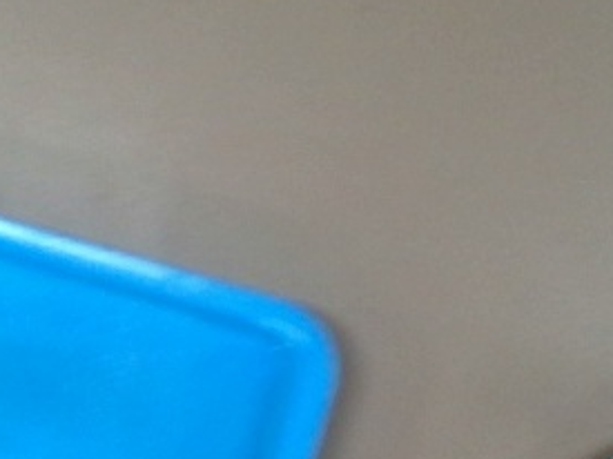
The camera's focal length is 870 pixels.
- What's the distance from my viewpoint to pixel (598, 399)?
- 44.2cm
- Can you see the tray? (yes/no)
- Yes
- Tell me the distance from the viewpoint to pixel (88, 99).
- 47.3cm
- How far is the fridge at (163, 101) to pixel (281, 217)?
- Not visible
